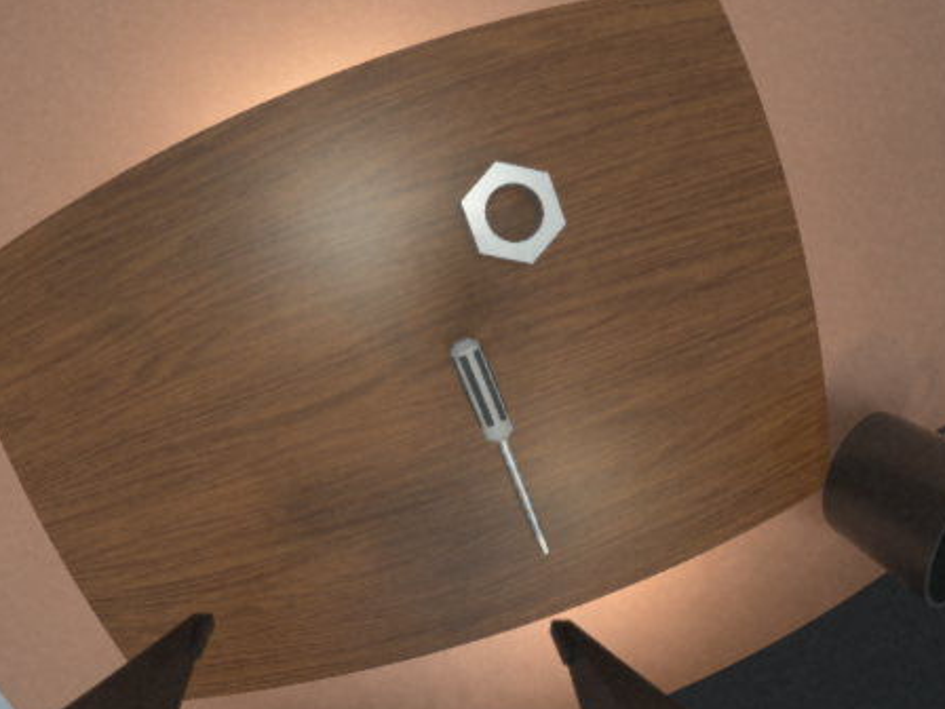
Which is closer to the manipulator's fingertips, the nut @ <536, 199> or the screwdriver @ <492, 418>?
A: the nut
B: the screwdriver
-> B
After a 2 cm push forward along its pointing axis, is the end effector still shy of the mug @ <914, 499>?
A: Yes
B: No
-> A
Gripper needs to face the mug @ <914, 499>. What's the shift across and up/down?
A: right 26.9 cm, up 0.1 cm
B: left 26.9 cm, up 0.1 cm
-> A
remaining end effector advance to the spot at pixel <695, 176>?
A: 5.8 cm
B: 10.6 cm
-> B
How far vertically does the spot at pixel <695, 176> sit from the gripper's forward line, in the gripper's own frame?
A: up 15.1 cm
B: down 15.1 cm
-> A
